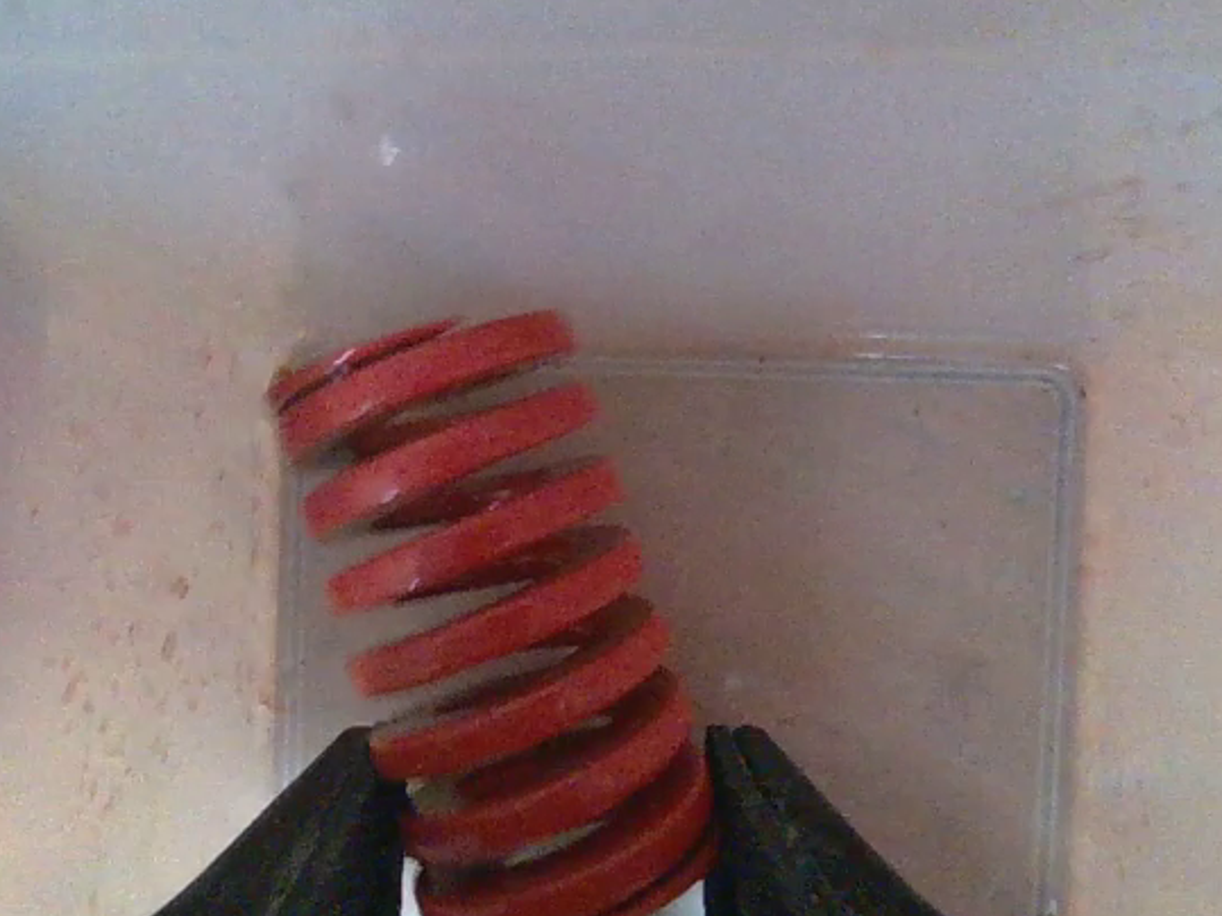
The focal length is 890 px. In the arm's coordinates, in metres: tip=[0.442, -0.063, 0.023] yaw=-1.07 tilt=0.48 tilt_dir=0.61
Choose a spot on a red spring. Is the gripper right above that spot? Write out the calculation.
Red spring: pixel (570, 830)
Spot straight below the gripper: (554, 768)
Offset right in the image ≈ 0.003 m
Offset up in the image ≈ 0.001 m
Image right, in the arm's axes = (cos(yaw), sin(yaw)) = (cos(-1.07), sin(-1.07)) = (0.480, -0.877)
Image up, in the arm's axes = (-sin(yaw), cos(yaw)) = (0.877, 0.480)
Move = offset right × image right + offset up × image up = 0.003 × (0.480, -0.877) + 0.001 × (0.877, 0.480) = (0.002, -0.002) m
Target = tip + move = (0.442, -0.063) + (0.002, -0.002) = (0.444, -0.065) m
Distance to move = √(0.002² + (-0.002)²) = 0.003 m
Lined up (within 0.02 m)? 0.003 < 0.02, so yes
